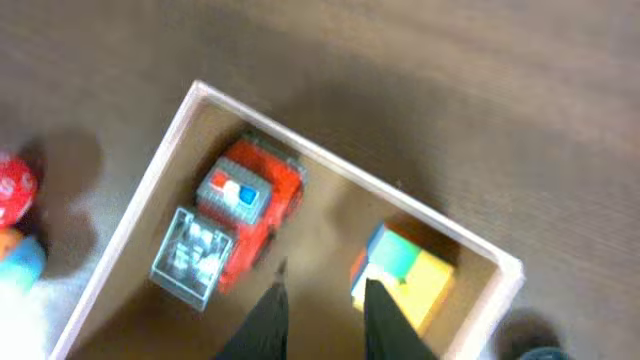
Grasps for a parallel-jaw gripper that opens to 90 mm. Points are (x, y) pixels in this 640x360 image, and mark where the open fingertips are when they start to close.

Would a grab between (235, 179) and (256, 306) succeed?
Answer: No

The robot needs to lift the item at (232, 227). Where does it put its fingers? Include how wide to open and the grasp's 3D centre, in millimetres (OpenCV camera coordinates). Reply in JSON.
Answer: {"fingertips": [[175, 195], [288, 237]], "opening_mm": 85, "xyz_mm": [-59, 25, 222]}

